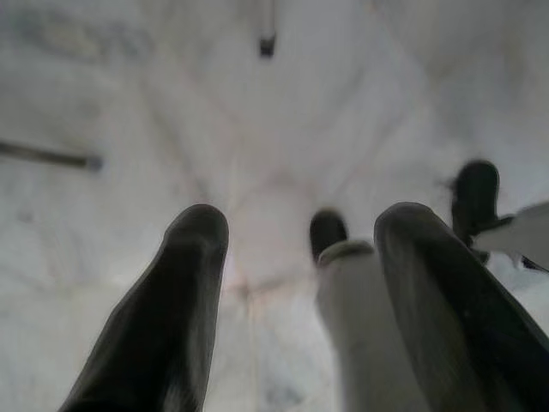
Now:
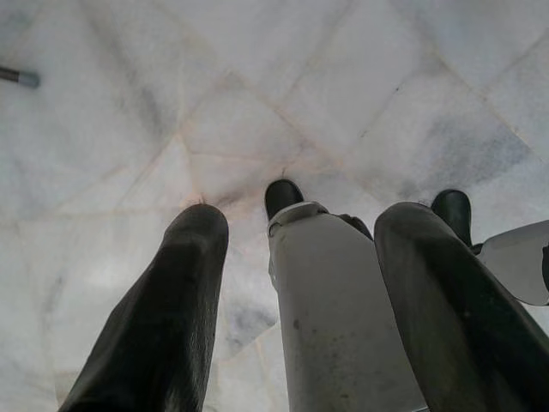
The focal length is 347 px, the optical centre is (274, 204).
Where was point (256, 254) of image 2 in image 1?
[291, 337]
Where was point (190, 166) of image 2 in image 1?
[237, 252]
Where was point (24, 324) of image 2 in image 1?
[71, 376]
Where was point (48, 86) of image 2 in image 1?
[110, 169]
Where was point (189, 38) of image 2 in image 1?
[245, 136]
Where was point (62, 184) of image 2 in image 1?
[115, 257]
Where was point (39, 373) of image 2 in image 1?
out of view
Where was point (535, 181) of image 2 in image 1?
out of view
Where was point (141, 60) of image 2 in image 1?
[198, 153]
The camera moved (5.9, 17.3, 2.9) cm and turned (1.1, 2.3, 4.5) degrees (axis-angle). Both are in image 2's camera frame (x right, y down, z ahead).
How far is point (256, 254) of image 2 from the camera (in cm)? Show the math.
Same point in image 1: (291, 337)
Lens distortion: small
Without the rotation = (291, 337) rotated by (-1.1, -2.3, -4.5) degrees = (288, 343)
Shift in y = 343 - 254 = 89 px
Pixels from centre = 343 - 204 = 139 px
Depth = (focal length · move down - pixels from centre · move ahead) / shift = (347 · 17.3 - 139 · 2.9) / 89 = (6003.1 - 403.1) / 89 = 5600 / 89 = 62.9 cm
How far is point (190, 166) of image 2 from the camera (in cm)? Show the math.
Same point in image 1: (237, 252)
Lens distortion: small
Without the rotation = (237, 252) rotated by (-1.1, -2.3, -4.5) degrees = (227, 262)
Shift in y = 262 - 166 = 96 px
Pixels from centre = 262 - 204 = 58 px
Depth = (focal length · move down - pixels from centre · move ahead) / shift = (347 · 17.3 - 58 · 2.9) / 96 = (6003.1 - 168.2) / 96 = 5834.9 / 96 = 60.8 cm
